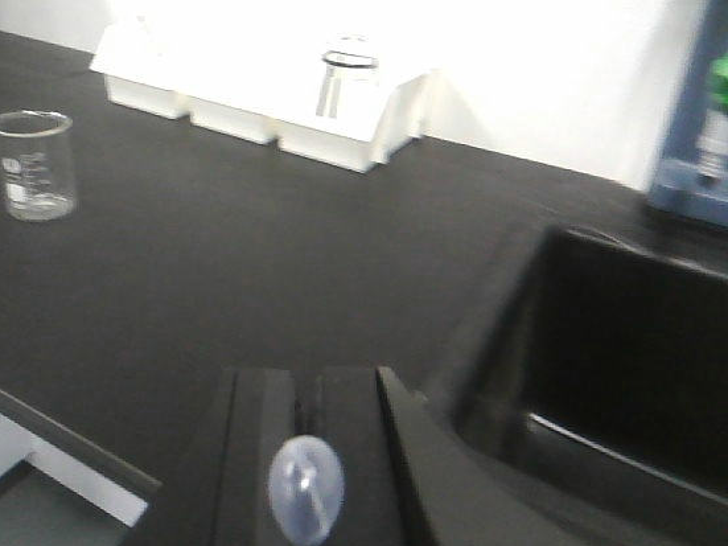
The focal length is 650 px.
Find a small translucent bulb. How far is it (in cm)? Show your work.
Position in the image: (307, 491)
Edges: (270, 500), (342, 500)
Apparent size = 342 - 270 = 72 px
Physical size ~ 1.0 cm
Depth = focal length * physical size / apparent size = 650 * 1.0 / 72 = 9.0 cm
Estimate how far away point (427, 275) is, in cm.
62.6
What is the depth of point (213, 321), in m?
0.534
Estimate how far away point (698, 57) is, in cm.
75.4
